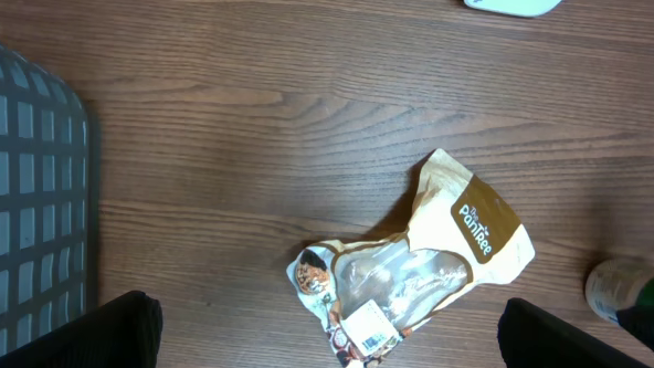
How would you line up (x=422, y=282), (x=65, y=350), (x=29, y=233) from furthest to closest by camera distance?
(x=422, y=282) → (x=29, y=233) → (x=65, y=350)

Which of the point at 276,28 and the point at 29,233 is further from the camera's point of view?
the point at 276,28

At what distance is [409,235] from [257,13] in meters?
0.259

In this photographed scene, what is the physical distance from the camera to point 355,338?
339mm

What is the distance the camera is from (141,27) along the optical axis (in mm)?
350

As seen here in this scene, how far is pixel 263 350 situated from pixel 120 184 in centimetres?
22.0

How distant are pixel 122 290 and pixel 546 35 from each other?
1.654 ft

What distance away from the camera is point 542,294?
37.6 cm

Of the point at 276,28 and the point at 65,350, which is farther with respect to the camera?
the point at 276,28

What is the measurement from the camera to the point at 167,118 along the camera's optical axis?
353mm

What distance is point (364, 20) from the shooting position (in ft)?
1.181

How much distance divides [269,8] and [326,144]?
0.146m

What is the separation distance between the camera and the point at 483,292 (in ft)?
1.224

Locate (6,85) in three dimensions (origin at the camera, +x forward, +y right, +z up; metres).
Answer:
(0.212, -0.191, 0.059)

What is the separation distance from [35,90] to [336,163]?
0.243 metres

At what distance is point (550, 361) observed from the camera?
0.246ft

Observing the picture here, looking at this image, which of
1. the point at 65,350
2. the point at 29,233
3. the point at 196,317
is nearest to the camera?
the point at 65,350

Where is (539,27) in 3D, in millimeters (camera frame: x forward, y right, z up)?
(368, 220, 162)

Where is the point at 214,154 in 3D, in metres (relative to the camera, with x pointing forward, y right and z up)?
(0.356, -0.111, 0.030)

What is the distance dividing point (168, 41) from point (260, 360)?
1.092 feet

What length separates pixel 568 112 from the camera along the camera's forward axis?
37.2 centimetres

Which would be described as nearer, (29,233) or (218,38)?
(29,233)

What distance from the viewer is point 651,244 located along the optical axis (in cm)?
38.0
